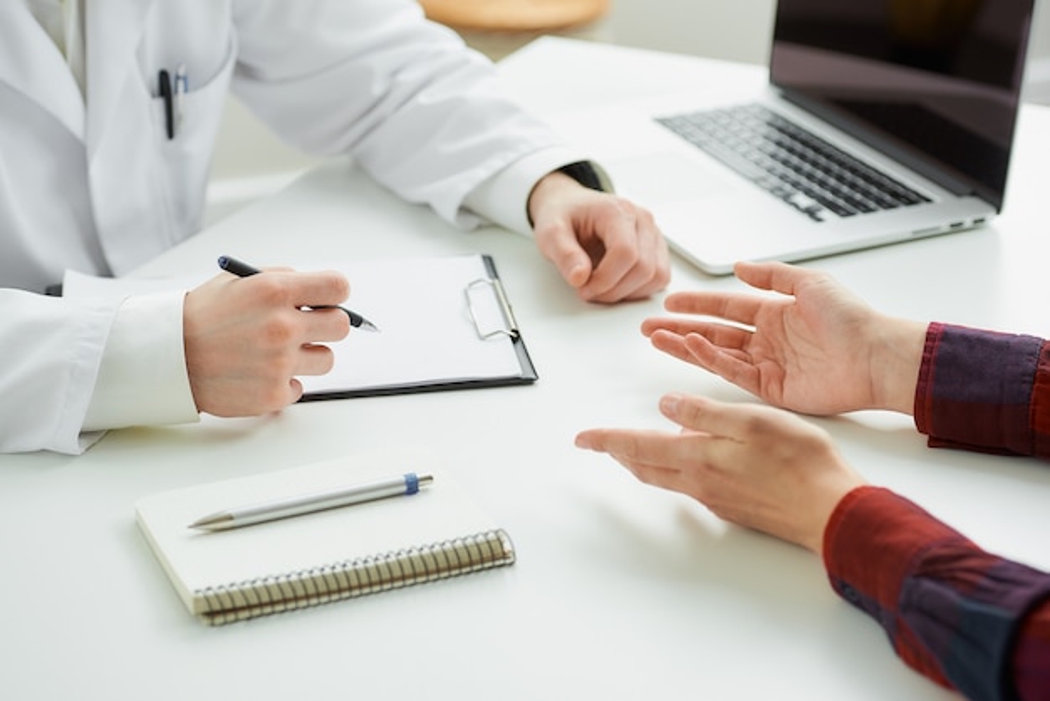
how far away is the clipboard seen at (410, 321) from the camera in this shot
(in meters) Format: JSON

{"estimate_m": 1.254}

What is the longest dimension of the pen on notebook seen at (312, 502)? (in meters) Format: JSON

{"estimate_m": 0.132}

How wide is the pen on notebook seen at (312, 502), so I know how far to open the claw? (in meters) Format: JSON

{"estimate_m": 0.009}

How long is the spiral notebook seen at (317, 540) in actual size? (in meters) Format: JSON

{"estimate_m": 0.182}

